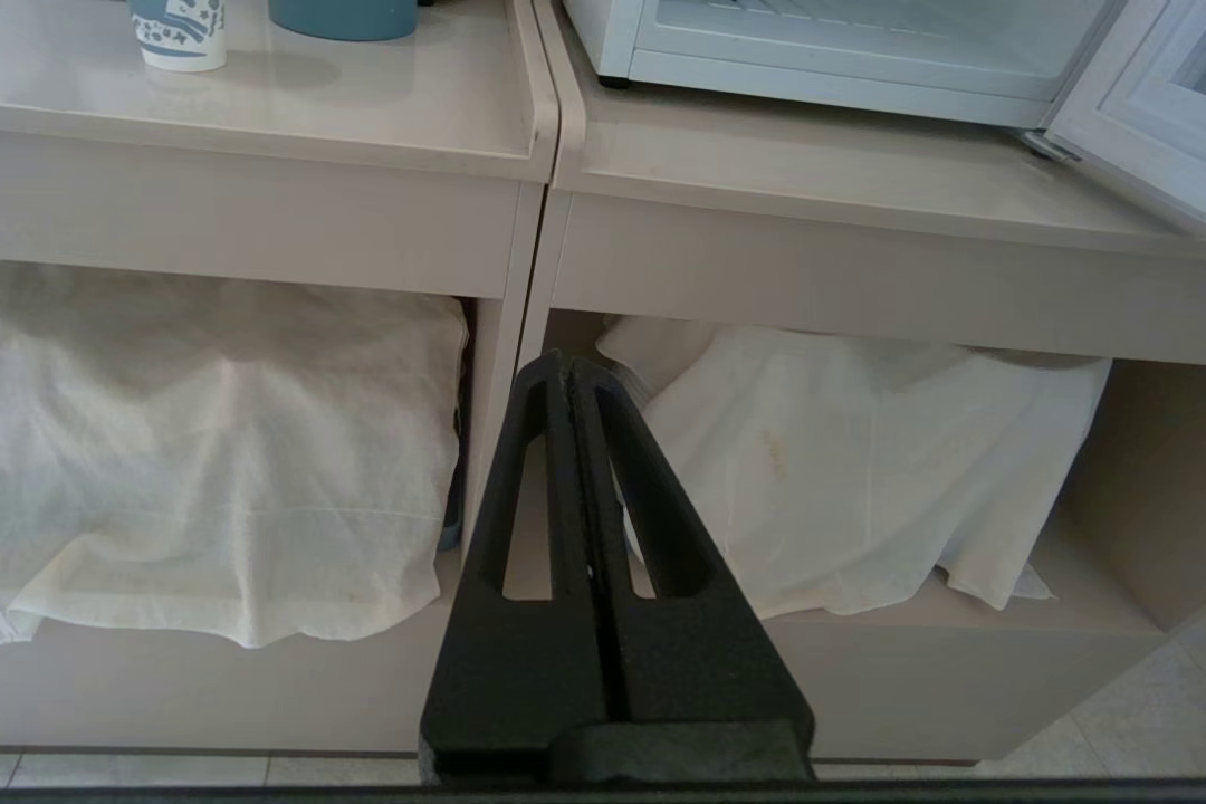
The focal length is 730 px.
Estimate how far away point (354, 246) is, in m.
0.473
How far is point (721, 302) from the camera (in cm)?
51.1
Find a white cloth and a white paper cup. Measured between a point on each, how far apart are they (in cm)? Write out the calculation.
White cloth: at (107, 448), depth ~ 69.2 cm
White paper cup: at (187, 46), depth ~ 45.8 cm
Gap in the image plane ~ 32.1 cm
Depth gap = 69.2 - 45.8 = 23.4 cm
Straight-line distance = sqrt(gap in the image plane**2 + depth gap**2) = sqrt(32.1**2 + 23.4**2) = 39.7 cm
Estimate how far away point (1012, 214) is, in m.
0.475
